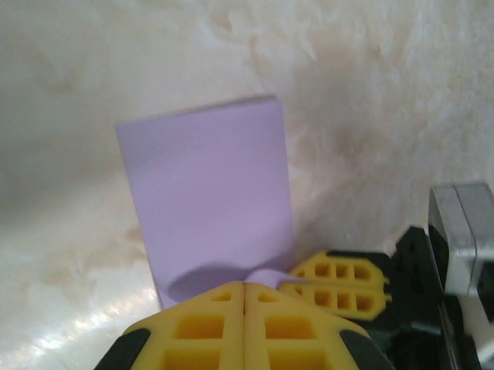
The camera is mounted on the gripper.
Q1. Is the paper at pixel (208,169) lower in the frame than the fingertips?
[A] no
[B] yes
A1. [A]

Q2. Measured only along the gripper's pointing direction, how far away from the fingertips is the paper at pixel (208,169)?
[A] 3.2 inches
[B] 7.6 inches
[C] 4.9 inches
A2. [A]

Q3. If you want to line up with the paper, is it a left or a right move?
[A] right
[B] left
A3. [B]

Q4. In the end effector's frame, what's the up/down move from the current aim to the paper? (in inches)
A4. up: 0.4 inches

